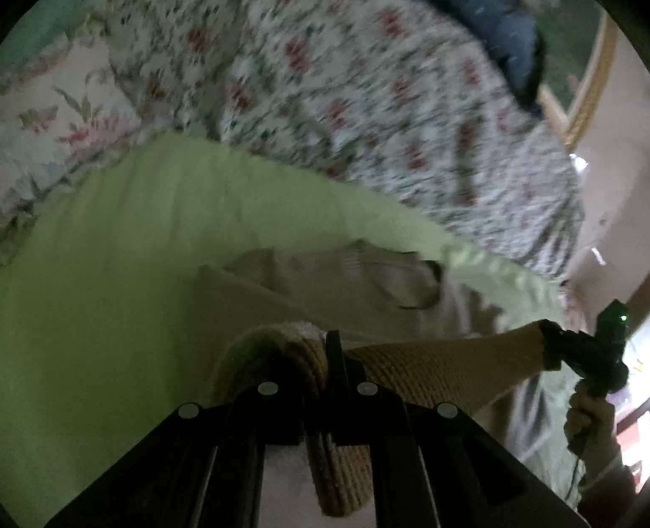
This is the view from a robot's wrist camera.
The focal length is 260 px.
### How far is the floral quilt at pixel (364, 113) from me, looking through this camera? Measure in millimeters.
about 330 mm

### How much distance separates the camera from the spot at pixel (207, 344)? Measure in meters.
about 0.179 m

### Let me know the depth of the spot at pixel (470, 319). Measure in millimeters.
about 356 mm

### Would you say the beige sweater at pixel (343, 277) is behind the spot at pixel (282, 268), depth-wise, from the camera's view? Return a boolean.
true

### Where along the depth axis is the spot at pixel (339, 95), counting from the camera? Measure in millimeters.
about 301 mm

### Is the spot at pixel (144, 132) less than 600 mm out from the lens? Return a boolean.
true

